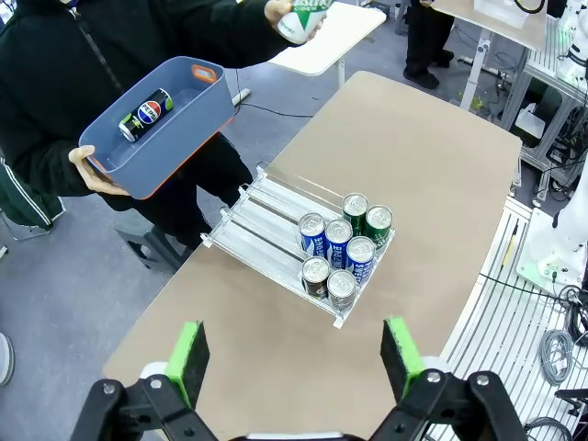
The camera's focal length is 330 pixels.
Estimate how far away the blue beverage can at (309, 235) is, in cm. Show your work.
True size ≈ 4.3 cm
Endpoints: (301, 237), (324, 234)
Apparent size = √((324 − 301)² + (237 − 234)²) = 23 px
Distance from the camera = focal length × true size ÷ apparent size = 330 × 4.3 ÷ 23 = 61.7 cm
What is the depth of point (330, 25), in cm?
122.8
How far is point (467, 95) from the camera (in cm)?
164.9
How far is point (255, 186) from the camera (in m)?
0.840
